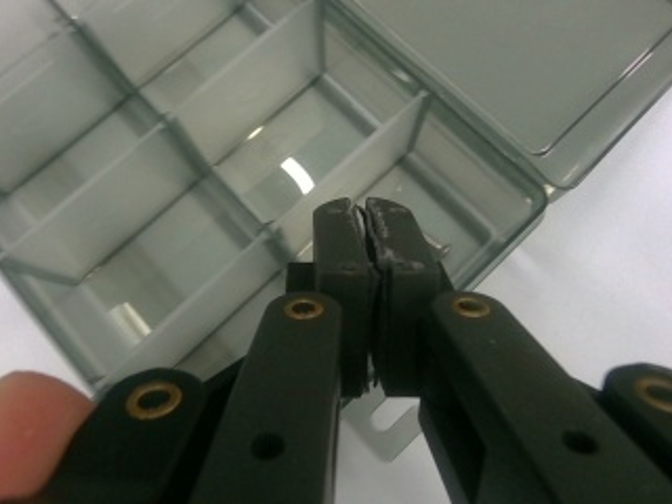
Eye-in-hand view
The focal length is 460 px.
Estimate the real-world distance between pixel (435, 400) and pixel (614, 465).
The real-world distance between pixel (435, 400) and pixel (614, 465) is approximately 0.032 meters.
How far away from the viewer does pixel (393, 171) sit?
Pixel (393, 171) is at a depth of 0.175 meters.
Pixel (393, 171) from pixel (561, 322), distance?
The 3D distance between pixel (393, 171) and pixel (561, 322) comes to 0.081 meters.
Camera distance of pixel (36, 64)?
The z-distance from the camera to pixel (36, 64) is 0.144 meters.
